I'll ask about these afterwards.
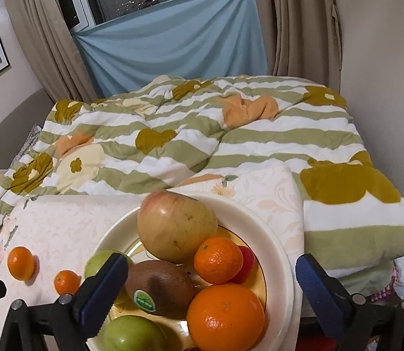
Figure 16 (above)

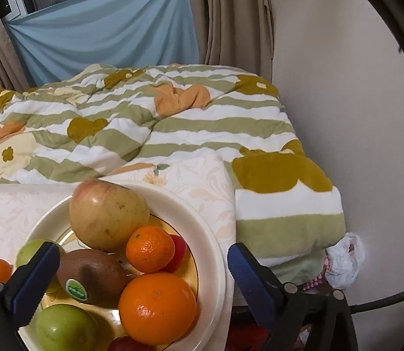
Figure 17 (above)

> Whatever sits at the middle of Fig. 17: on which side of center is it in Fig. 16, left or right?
Right.
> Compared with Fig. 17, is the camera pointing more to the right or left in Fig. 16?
Left.
